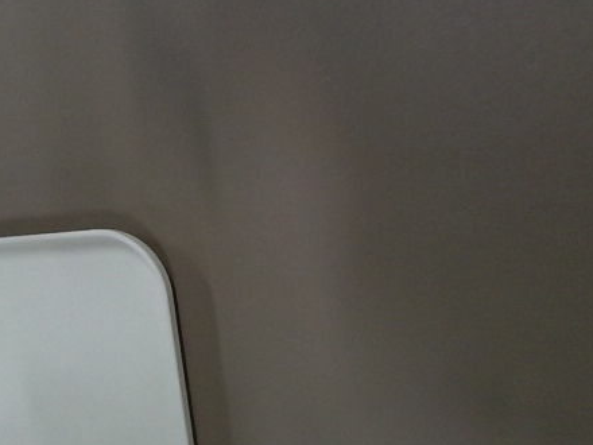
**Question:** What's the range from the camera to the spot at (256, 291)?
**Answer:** 11.9in.

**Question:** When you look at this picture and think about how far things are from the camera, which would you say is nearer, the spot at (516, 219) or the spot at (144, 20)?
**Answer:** The spot at (516, 219).

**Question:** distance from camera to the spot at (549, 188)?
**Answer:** 9.9in.

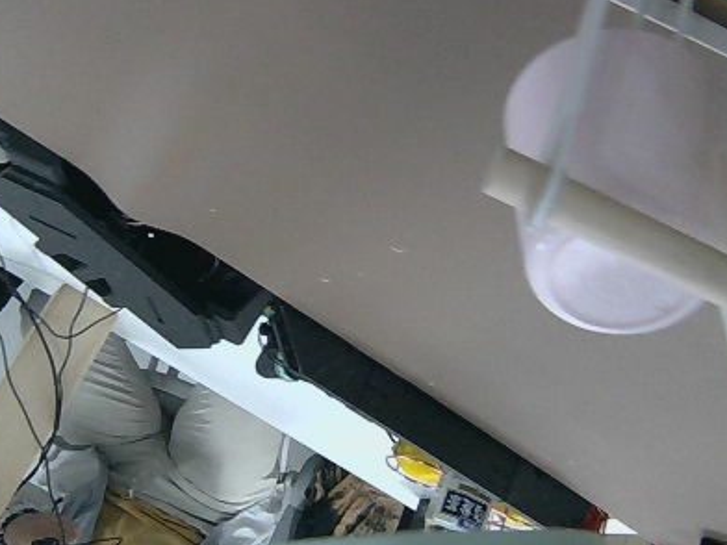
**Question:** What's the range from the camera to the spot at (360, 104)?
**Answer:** 20.0in.

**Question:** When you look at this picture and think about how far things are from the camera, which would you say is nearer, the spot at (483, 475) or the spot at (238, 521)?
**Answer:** The spot at (483, 475).

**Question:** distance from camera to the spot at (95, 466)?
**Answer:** 70.6in.

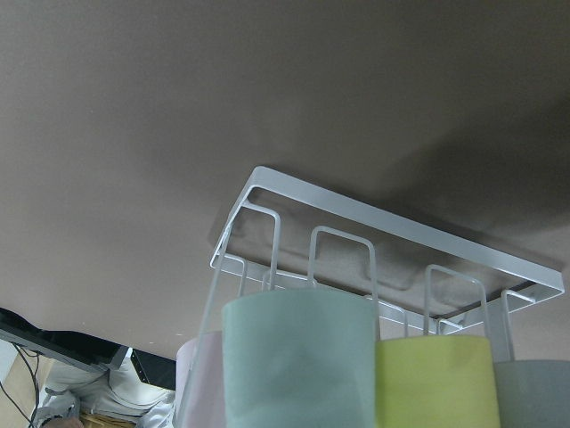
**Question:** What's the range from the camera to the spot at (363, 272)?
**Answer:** 13.4in.

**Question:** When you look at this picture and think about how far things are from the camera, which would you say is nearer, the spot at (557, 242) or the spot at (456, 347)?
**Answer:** The spot at (456, 347).

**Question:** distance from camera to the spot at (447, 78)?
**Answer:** 6.9in.

